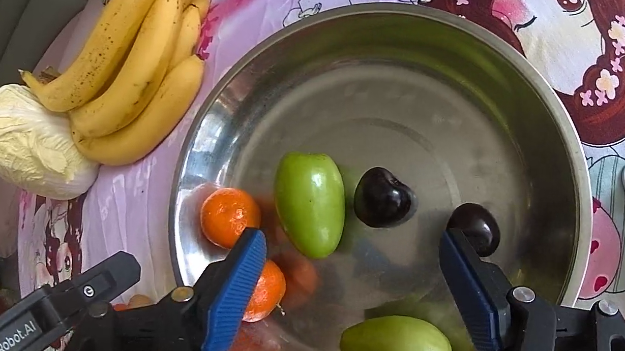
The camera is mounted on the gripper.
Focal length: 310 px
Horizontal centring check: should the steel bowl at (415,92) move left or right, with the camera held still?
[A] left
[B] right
A
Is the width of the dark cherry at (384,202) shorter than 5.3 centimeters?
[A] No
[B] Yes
B
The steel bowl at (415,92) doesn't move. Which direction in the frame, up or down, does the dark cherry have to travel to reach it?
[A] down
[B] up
B
